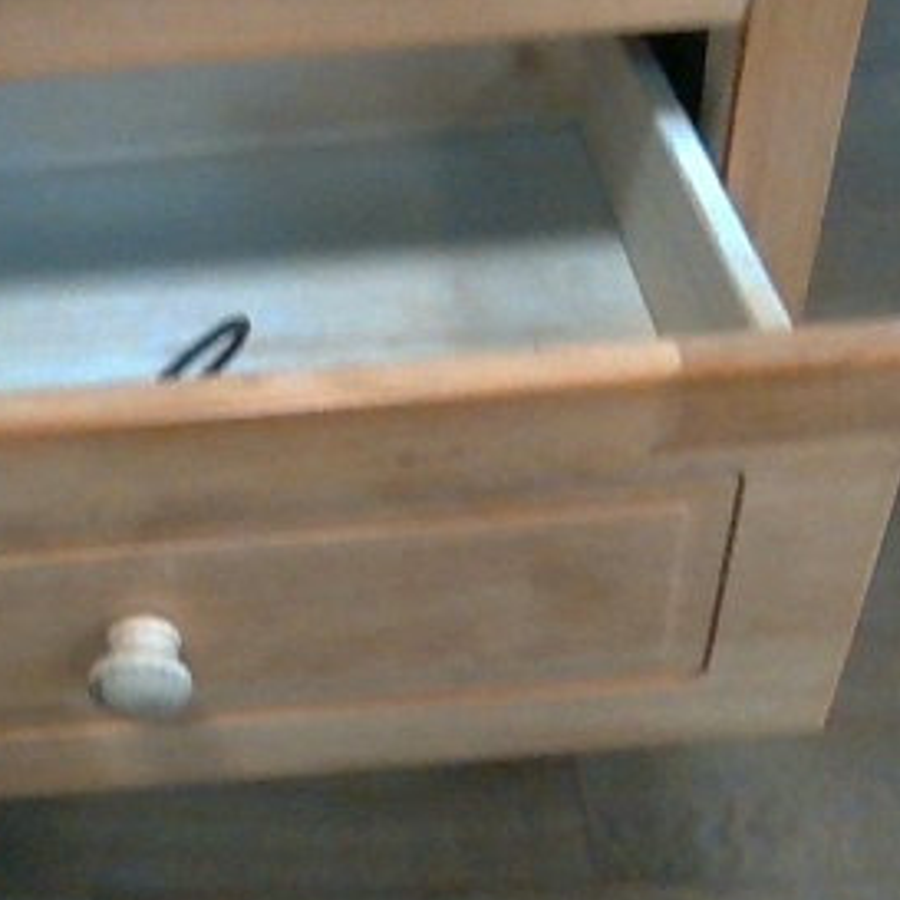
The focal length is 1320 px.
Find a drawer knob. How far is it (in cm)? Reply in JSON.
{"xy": [143, 680], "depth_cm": 31.9}
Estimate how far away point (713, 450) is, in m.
0.30
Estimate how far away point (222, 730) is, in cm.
35.6
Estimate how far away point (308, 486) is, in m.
0.30
